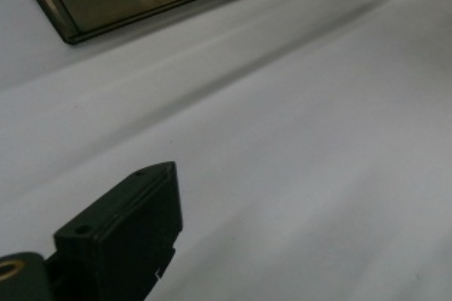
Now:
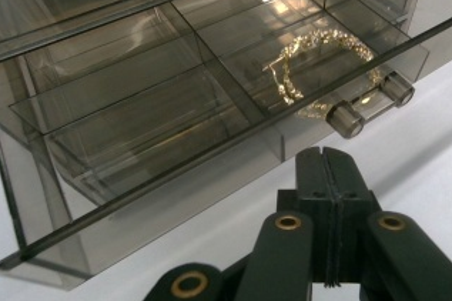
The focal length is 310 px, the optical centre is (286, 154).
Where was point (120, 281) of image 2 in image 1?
[81, 93]
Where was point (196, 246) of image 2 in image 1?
[158, 67]
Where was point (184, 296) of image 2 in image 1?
on the gripper
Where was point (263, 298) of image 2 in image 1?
on the gripper
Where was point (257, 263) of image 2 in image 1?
on the gripper
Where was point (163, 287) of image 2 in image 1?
on the gripper
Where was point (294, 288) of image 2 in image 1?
on the gripper
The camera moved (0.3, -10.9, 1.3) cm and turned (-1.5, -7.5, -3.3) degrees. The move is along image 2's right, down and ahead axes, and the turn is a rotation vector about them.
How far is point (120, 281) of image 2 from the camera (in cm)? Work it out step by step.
Same point in image 1: (81, 93)
Lens distortion: small
With the camera's turn undone = (81, 93) rotated by (1.5, 7.5, 3.3) degrees = (138, 79)
Shift in y = 79 - 281 = -202 px
Pixels from centre = 79 - 154 = -75 px
Depth = (focal length · move down - pixels from centre · move ahead) / shift = (310 · (-10.9) - (-75) · 1.3) / (-202) = (-3379 - (-97.5)) / (-202) = -3281.5 / (-202) = 16.2 cm
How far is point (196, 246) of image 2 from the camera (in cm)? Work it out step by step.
Same point in image 1: (158, 67)
Lens distortion: small
With the camera's turn undone = (158, 67) rotated by (1.5, 7.5, 3.3) degrees = (208, 56)
Shift in y = 56 - 246 = -190 px
Pixels from centre = 56 - 154 = -98 px
Depth = (focal length · move down - pixels from centre · move ahead) / shift = (310 · (-10.9) - (-98) · 1.3) / (-190) = (-3379 - (-127.4)) / (-190) = -3251.6 / (-190) = 17.1 cm
